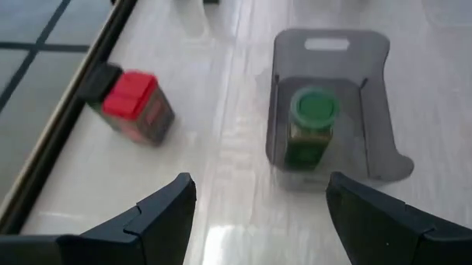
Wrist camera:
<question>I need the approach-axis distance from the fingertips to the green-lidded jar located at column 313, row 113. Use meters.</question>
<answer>Roughly 0.126 meters</answer>
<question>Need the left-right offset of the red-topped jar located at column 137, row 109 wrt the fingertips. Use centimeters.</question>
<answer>Left 12.5 centimeters</answer>
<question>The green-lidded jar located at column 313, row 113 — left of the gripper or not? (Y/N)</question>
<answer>N</answer>
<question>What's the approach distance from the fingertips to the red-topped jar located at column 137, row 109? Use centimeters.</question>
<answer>Roughly 18.7 centimeters</answer>
